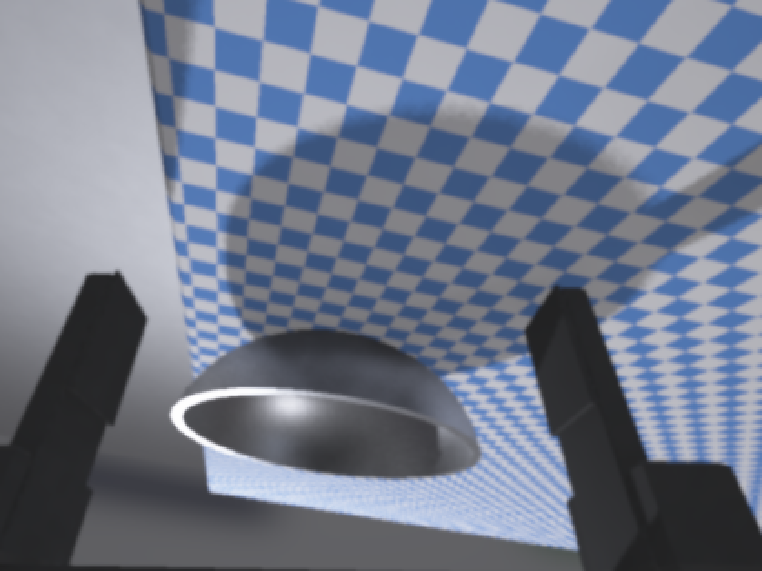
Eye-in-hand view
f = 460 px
The lateral move that lines the hand up with the bowl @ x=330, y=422 is 0.2 inches left.
Along the gripper's pointing direction, pixel x=275, y=306 lies ahead of the fingertips by 0.5 inches.
To be level with pixel x=513, y=493, the gripper must still advance 0.3 inches.
